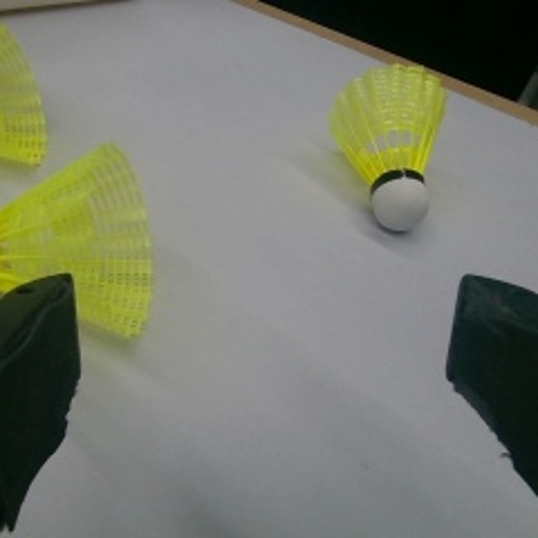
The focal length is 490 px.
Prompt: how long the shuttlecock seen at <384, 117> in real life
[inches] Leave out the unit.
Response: 2.9

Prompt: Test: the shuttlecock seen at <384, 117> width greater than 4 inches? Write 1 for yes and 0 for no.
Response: 0

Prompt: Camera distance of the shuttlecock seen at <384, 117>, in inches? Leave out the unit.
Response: 9.7

